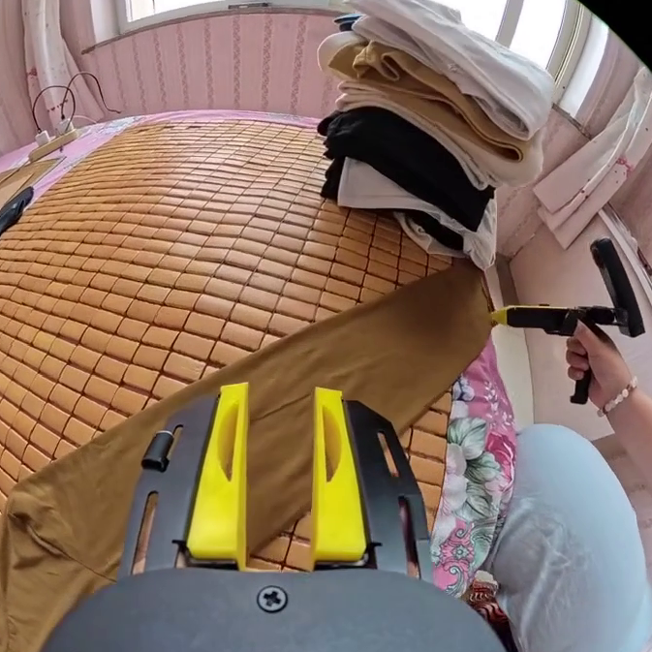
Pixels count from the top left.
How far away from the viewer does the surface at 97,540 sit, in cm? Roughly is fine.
12 centimeters
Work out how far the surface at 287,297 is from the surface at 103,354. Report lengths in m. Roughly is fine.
0.21 meters
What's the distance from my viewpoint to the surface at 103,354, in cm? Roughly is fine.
22 centimeters
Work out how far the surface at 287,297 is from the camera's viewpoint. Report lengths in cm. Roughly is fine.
30 centimeters
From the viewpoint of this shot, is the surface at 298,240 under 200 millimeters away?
no
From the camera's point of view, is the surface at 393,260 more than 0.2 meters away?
yes
